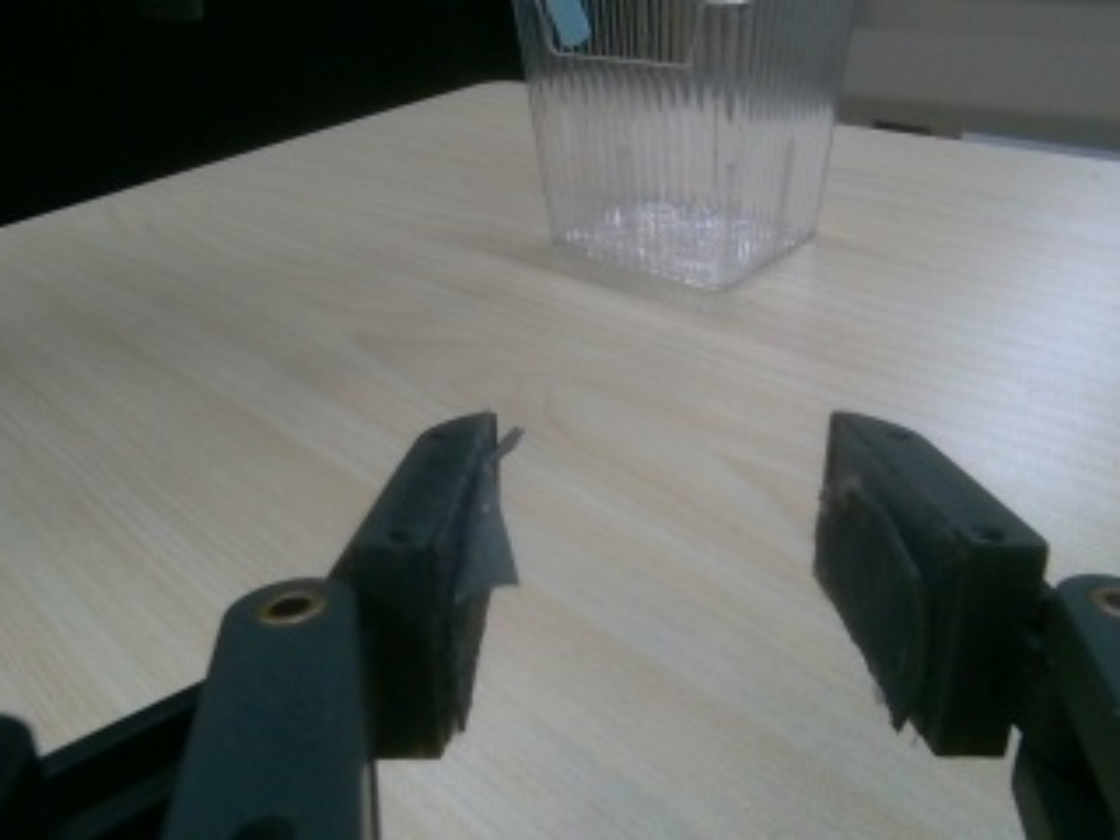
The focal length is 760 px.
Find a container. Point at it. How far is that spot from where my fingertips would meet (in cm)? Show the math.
Where the fingertips would meet: at (654, 464), depth ≈ 11.2 cm
Container: at (684, 89), depth ≈ 27.1 cm
Ahead = object depth - fingertip depth = 27.1 - 11.2 = 15.9 cm
Right of the fingertips ≈ 2.3 cm
Down from the fingertips ≈ -12.5 cm
Distance = sqrt(ahead^2 + right^2 + down^2) = sqrt(15.9^2 + 2.3^2 + (-12.5)^2) = 20.4 cm
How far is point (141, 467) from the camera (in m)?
0.238
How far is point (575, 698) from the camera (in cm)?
16.4
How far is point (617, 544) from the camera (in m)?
0.199
